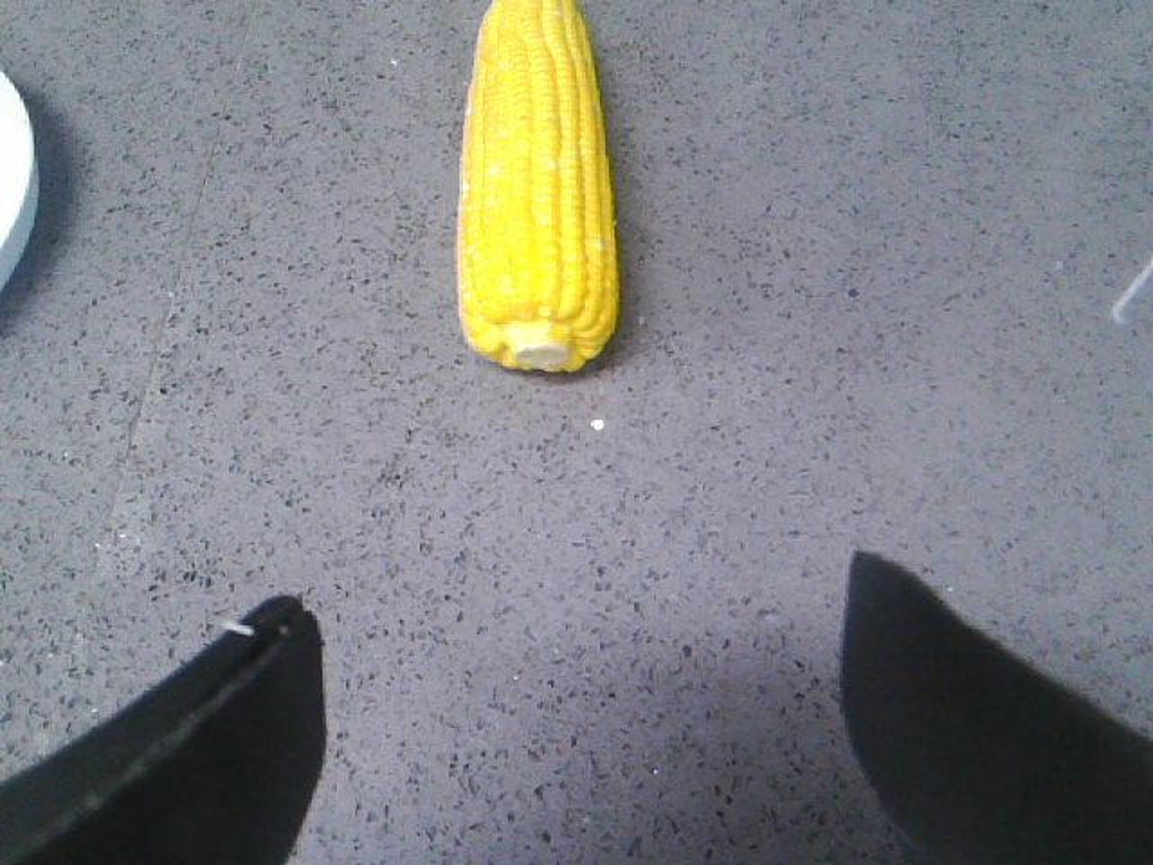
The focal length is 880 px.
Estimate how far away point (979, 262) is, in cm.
31.4
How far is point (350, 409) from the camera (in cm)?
28.9
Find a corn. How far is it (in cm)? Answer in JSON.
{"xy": [534, 238], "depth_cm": 26.8}
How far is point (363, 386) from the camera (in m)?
0.294
